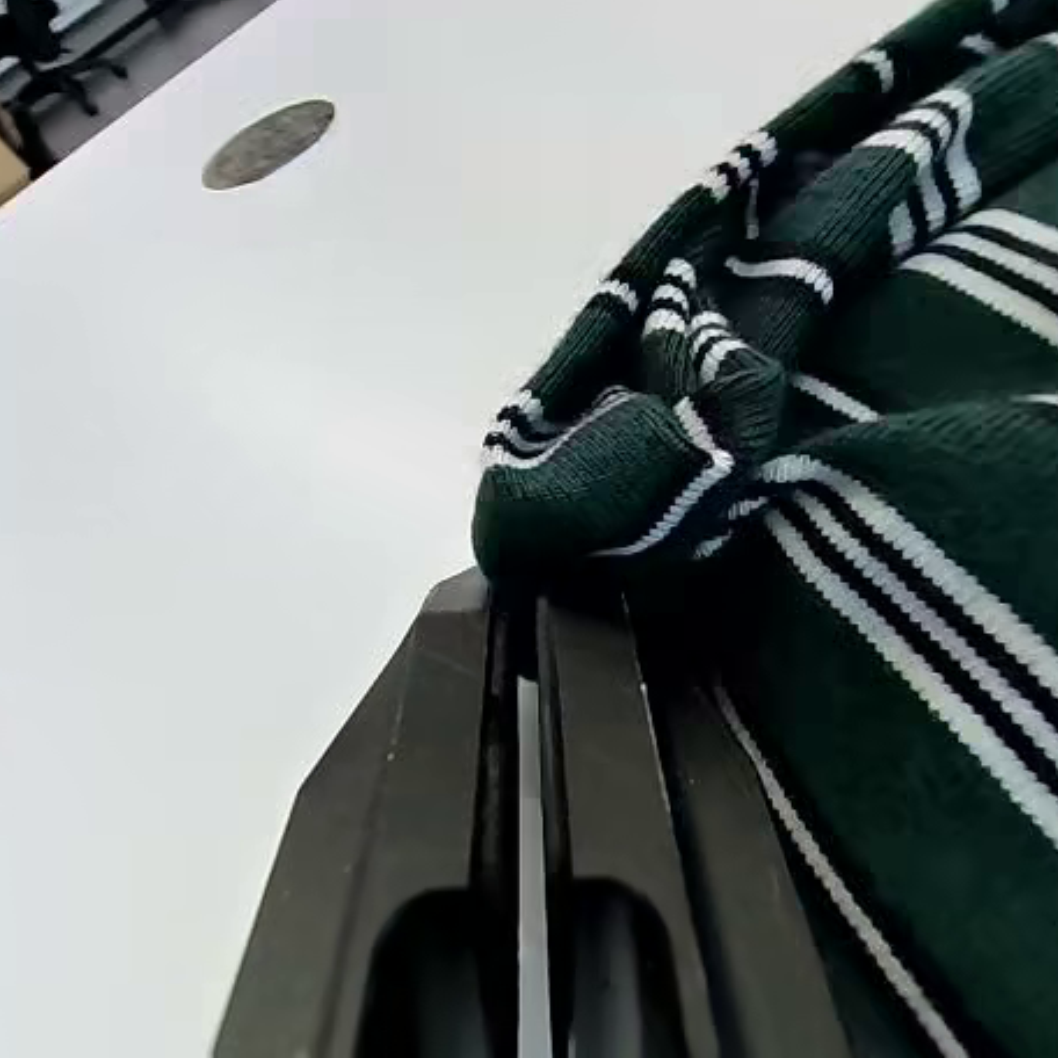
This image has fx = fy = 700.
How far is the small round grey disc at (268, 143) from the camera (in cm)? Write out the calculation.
Actual span ≈ 6.8 cm
Opposite edges: (202, 186), (333, 102)
Span in pixels = √((333 - 202)² + (186 - 102)²) = 156 px
Depth = focal length · actual span / span in pixels = 700 · 6.8 / 156 = 30.5 cm
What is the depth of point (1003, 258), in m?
0.092
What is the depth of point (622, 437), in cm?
7.0
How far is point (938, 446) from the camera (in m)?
0.073
